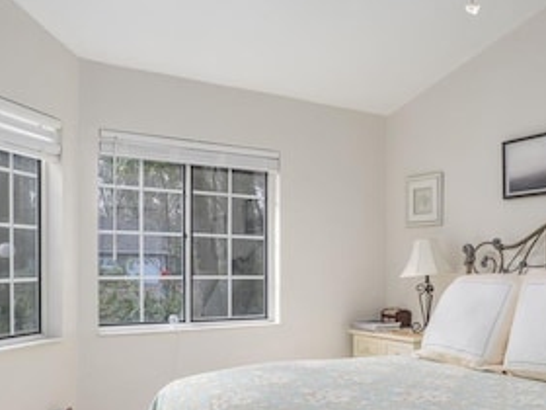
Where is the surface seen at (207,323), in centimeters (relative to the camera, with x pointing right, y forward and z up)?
(-41, 379, -76)

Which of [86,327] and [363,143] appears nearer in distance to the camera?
[86,327]

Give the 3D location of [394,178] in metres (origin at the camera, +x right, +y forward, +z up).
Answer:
(0.90, 4.36, 0.18)

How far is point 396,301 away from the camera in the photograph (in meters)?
4.26

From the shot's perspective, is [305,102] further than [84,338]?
Yes

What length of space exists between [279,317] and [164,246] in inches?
34.2

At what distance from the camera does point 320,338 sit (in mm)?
4053

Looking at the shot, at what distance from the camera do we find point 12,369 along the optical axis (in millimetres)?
2861

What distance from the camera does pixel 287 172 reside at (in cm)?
405

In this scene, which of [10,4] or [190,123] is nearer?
[10,4]

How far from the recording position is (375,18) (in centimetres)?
337

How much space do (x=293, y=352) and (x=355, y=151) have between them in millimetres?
1505

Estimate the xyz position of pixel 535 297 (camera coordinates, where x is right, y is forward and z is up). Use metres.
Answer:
(1.20, 2.60, -0.42)

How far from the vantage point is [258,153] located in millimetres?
3953

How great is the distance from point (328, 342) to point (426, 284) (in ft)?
2.59

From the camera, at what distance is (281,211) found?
3.98 m

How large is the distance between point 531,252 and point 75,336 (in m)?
2.59

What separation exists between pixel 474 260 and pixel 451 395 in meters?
1.66

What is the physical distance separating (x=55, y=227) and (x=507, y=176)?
8.38 ft

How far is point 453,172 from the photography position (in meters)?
3.85

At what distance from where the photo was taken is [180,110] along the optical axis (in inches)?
147
